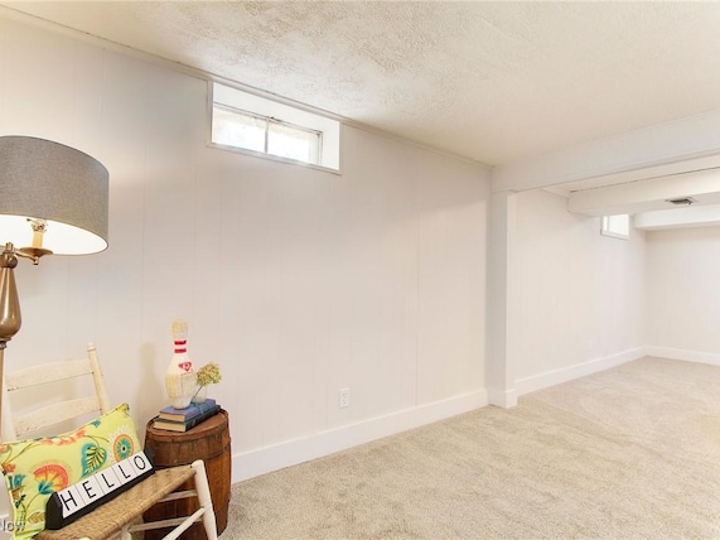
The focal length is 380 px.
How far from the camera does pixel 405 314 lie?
9.79ft

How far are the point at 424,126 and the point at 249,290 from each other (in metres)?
1.68

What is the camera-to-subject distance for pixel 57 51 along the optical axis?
5.57 ft

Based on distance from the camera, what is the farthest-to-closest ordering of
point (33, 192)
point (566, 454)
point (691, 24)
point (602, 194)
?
1. point (602, 194)
2. point (566, 454)
3. point (691, 24)
4. point (33, 192)

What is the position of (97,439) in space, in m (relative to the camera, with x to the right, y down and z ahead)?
(-0.95, 0.61, 1.37)

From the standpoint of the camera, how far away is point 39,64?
65.4 inches

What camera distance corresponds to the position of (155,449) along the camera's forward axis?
160 centimetres

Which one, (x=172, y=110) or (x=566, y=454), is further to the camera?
(x=566, y=454)

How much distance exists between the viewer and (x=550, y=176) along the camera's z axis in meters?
3.20

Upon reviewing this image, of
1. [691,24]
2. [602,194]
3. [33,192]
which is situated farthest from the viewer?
[602,194]

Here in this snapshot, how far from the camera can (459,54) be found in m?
1.83

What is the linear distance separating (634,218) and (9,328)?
22.4ft

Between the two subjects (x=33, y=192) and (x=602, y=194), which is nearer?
(x=33, y=192)

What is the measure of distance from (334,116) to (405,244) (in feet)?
3.52

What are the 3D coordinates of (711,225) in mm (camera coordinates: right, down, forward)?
(4875, -620, 5280)

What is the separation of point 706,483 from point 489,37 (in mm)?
2763

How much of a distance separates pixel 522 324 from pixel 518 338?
0.19 m

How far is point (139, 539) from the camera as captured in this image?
5.57 feet

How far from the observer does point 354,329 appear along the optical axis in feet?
8.82

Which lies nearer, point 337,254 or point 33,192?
point 33,192

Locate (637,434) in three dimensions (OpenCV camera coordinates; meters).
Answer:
(2.13, 1.26, 2.92)

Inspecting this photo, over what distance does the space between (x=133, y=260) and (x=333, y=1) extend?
1.48 m

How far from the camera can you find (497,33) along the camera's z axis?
1.67m
